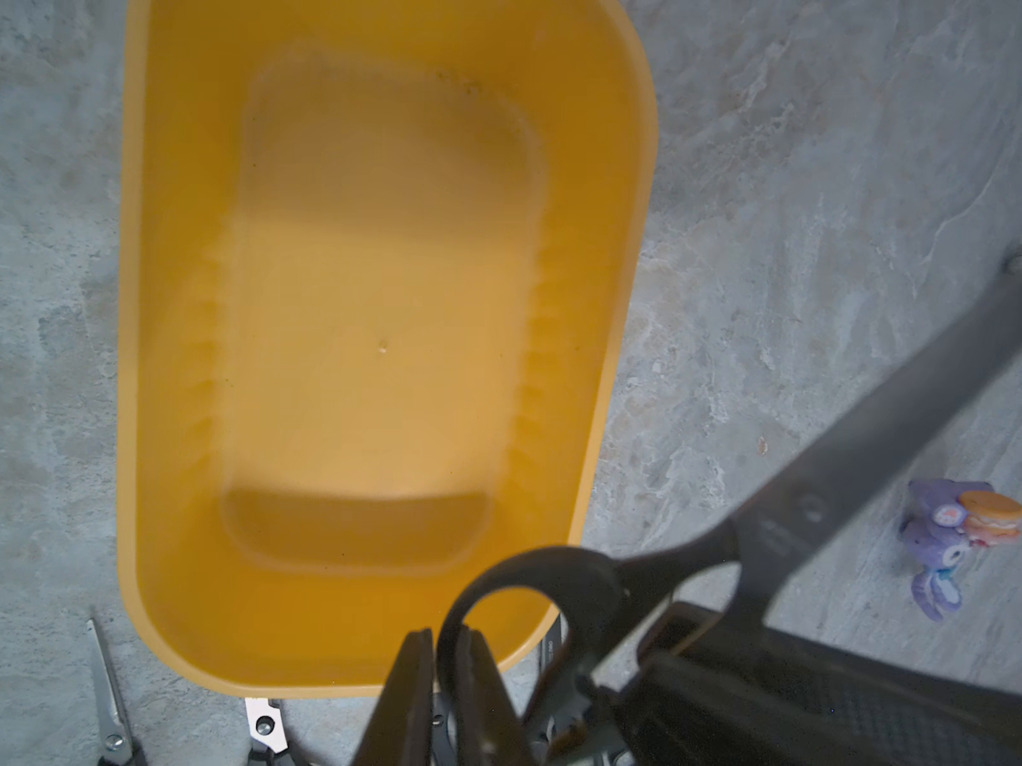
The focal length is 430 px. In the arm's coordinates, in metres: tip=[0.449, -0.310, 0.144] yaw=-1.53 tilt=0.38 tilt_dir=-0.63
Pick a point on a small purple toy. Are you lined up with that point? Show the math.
Small purple toy: pixel (934, 538)
Going straight down, the gripper lands at: (391, 462)
Offset right in the image ~ 0.362 m
Offset up in the image ~ -0.072 m
Image right, in the arm's axes = (cos(yaw), sin(yaw)) = (cos(-1.53), sin(-1.53)) = (0.041, -0.999)
Image up, in the arm's axes = (-sin(yaw), cos(yaw)) = (0.999, 0.041)
Move = offset right * image right + offset up * image up = 0.362 * (0.041, -0.999) + (-0.072) * (0.999, 0.041) = (-0.057, -0.365) m
Target = tip + move = (0.449, -0.310) + (-0.057, -0.365) = (0.392, -0.675) m
Distance to move = sqrt((-0.057)**2 + (-0.365)**2) = 0.369 m
Lined up (within 0.02 m)? 0.369 >= 0.02, so no
